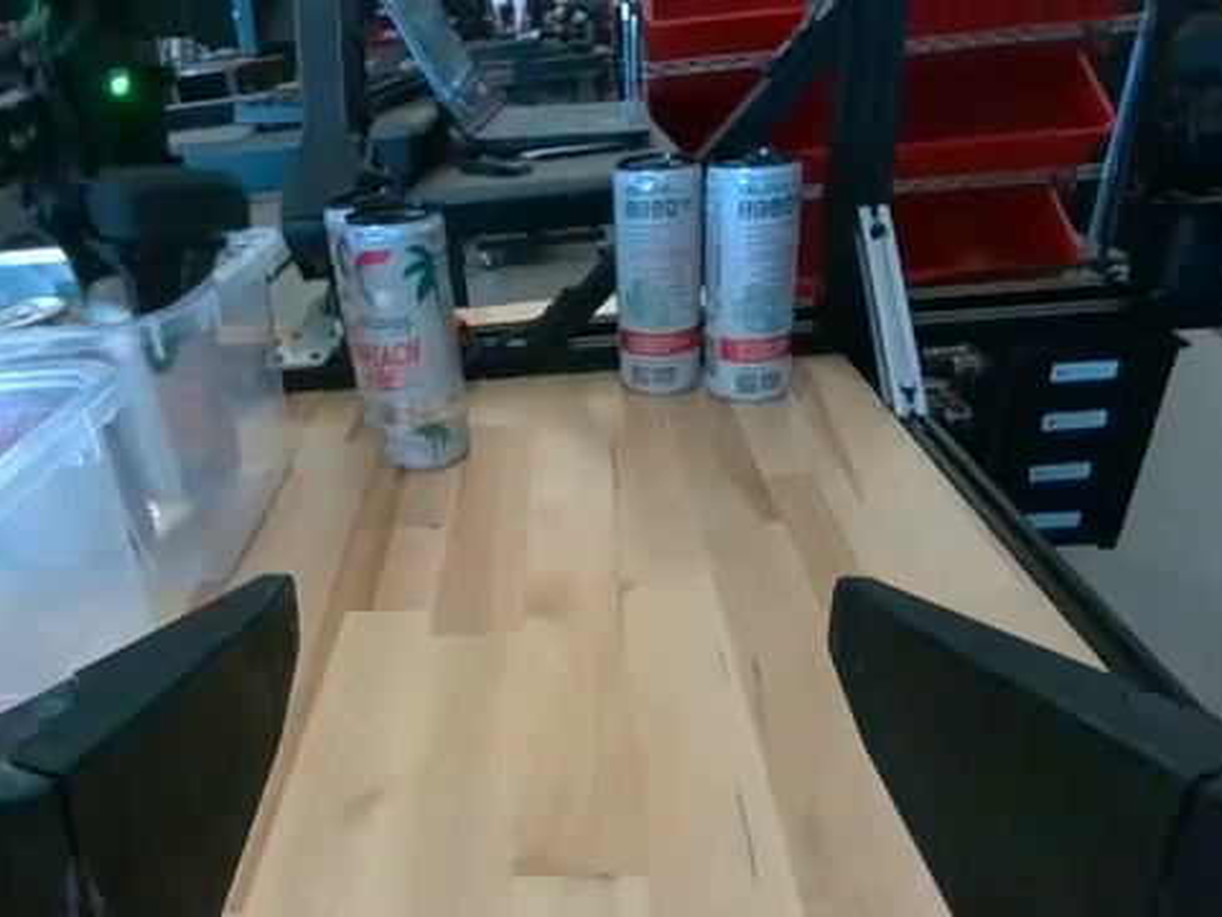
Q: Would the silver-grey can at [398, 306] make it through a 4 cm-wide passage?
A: no
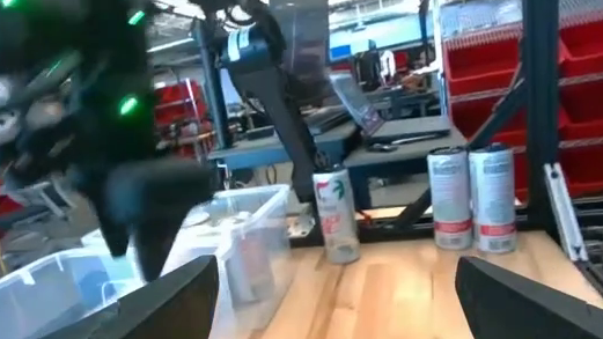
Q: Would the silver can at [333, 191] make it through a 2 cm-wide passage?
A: no
